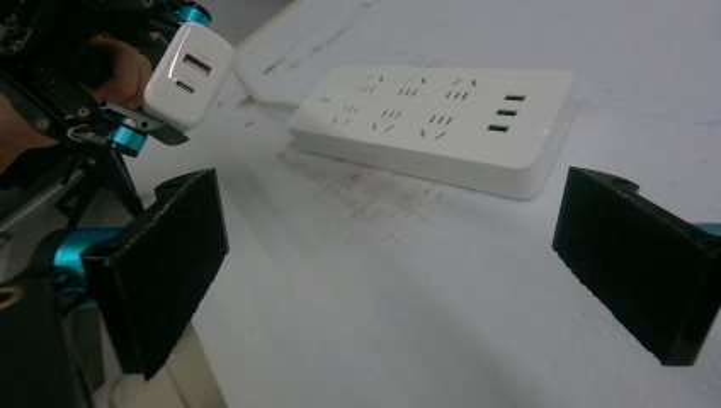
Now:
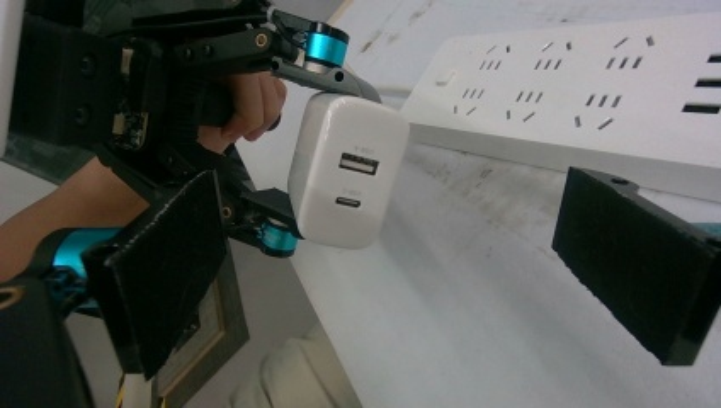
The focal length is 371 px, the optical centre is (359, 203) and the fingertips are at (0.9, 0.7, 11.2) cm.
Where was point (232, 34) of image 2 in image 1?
out of view
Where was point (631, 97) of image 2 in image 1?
[458, 119]
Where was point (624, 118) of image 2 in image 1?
[453, 132]
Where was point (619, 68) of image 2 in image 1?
[453, 99]
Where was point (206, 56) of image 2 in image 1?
[100, 4]
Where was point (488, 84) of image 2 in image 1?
[362, 103]
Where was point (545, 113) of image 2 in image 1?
[400, 126]
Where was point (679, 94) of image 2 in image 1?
[486, 118]
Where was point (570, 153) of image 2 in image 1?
[416, 156]
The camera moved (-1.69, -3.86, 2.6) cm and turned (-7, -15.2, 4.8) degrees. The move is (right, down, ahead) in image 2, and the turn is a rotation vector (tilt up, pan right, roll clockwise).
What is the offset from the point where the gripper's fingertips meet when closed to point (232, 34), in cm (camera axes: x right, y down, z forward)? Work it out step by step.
In image 1: out of view, so can't triangulate
Depth by eye ≈ 14.4 cm
Right of the camera = (x − centre x) × depth / focal length = (232 − 359) × 14.4 / 371 = -4.9 cm
Down from the camera = (y − centre y) × depth / focal length = (34 − 203) × 14.4 / 371 = -6.6 cm
Offset = (right, down, depth) − fingertips = (-4.9, -6.6, 14.4) − (0.9, 0.7, 11.2) = (-5.8, -7.3, 3.2) cm
Between the fingers? no
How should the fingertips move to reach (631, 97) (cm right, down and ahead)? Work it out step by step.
In image 1: (458, 119)
Lens distortion: small
Corrected for the turn = (458, 119) rotated by (7, 15.2, -4.8) degrees = (570, 42)
Shift in x = 570 − 631 = -61 px
Pixels from centre = 570 − 359 = 211 px
Depth = (focal length × move right − pixels from centre × move ahead) / shift = (371 × (-1.69) − 211 × 2.6) / (-61) = (-626.99 − 548.6) / (-61) = -1175.59 / (-61) = 19.3 cm
Right of the camera ≈ 14.3 cm
Down from the camera ≈ -5.6 cm
Offset = (right, down, depth) − fingertips = (14.3, -5.6, 19.3) − (0.9, 0.7, 11.2) = (13.4, -6.3, 8.1) cm
Between the fingers? no
